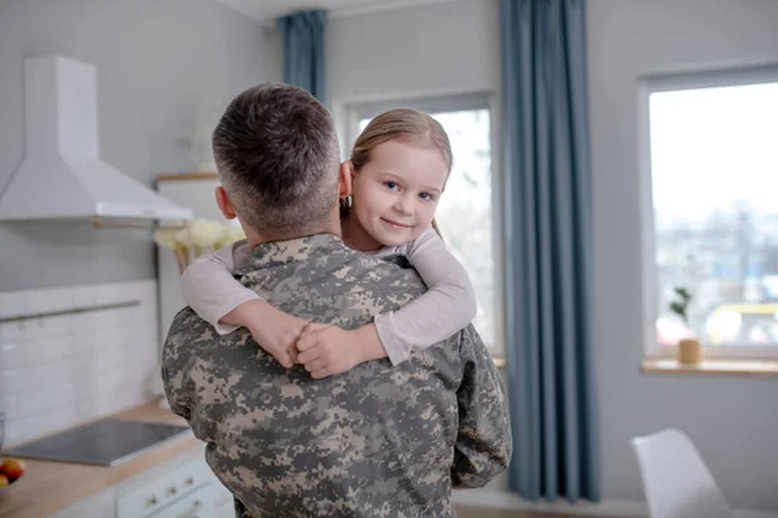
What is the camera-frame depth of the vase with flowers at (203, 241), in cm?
286.1
